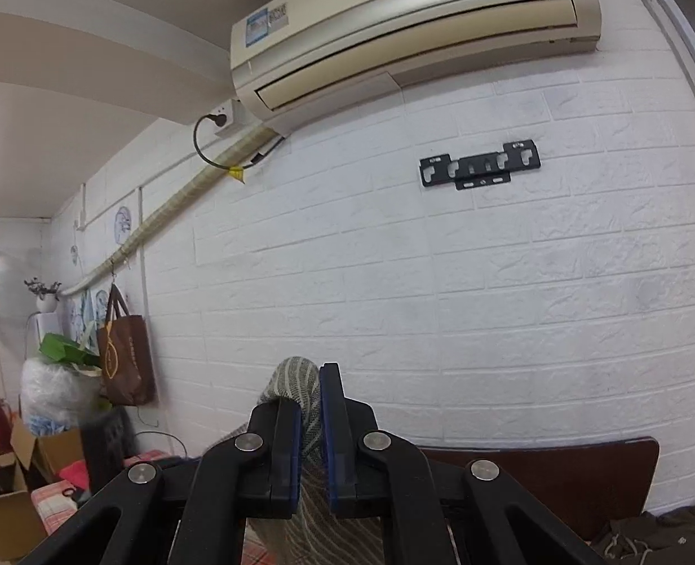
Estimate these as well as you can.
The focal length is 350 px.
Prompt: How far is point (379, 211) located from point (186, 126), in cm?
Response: About 87.6 cm.

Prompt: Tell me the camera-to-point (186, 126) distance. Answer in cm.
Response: About 111.4 cm.

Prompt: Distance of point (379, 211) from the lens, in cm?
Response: About 75.4 cm.

